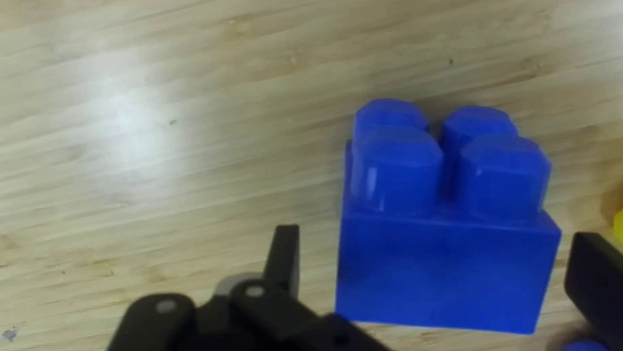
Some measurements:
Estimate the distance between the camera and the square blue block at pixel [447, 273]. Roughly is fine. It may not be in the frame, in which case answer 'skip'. It's roughly 14 centimeters from the lens.
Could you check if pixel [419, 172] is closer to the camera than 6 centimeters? no
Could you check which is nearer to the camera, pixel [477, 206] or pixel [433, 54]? It's pixel [477, 206].
